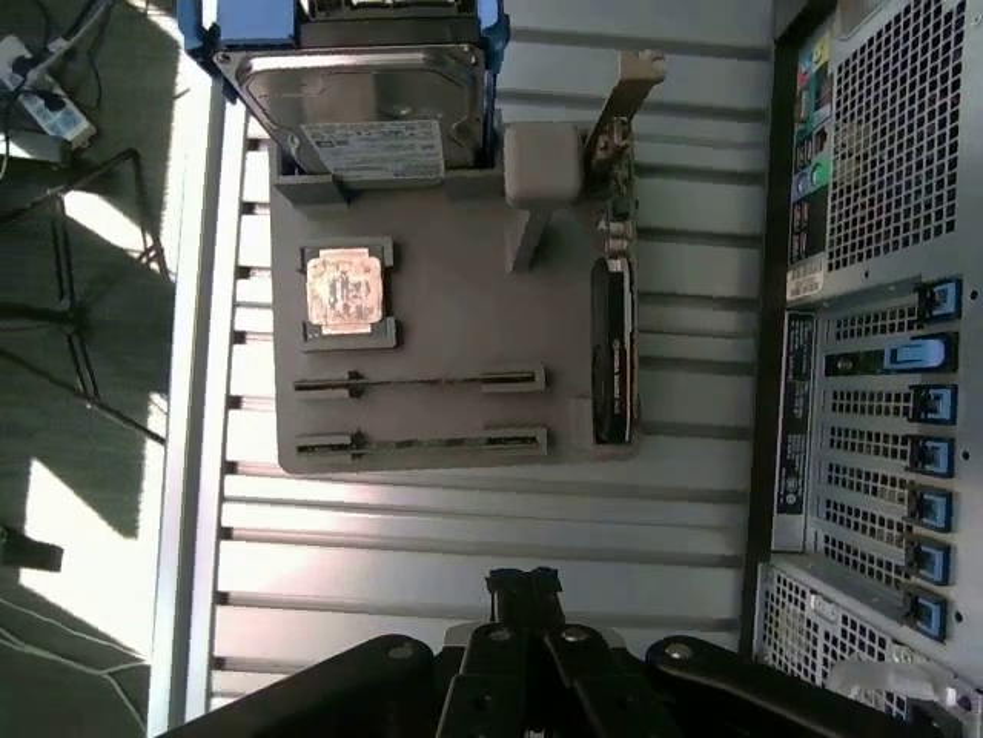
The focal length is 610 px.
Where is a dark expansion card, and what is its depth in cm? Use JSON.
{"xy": [615, 362], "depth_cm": 29.2}
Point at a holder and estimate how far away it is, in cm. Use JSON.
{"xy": [463, 308], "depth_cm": 36.3}
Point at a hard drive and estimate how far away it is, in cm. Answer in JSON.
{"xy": [361, 93], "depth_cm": 24.1}
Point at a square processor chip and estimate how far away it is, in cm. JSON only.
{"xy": [346, 291], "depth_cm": 35.0}
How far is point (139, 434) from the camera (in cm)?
119.6
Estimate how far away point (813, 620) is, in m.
0.31
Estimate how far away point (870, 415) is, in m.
0.30
